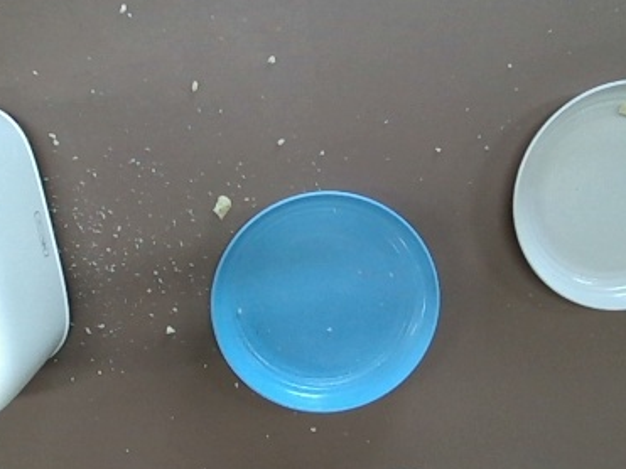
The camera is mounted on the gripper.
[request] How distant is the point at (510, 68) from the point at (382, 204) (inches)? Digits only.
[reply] 6.2
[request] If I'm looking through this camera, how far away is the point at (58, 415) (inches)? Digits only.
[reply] 23.0
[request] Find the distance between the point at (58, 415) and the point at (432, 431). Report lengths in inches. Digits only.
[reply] 13.8
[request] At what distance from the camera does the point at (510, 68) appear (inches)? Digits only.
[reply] 22.8
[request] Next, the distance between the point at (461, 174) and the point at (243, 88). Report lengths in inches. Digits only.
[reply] 8.0
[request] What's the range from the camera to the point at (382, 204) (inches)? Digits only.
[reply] 23.1
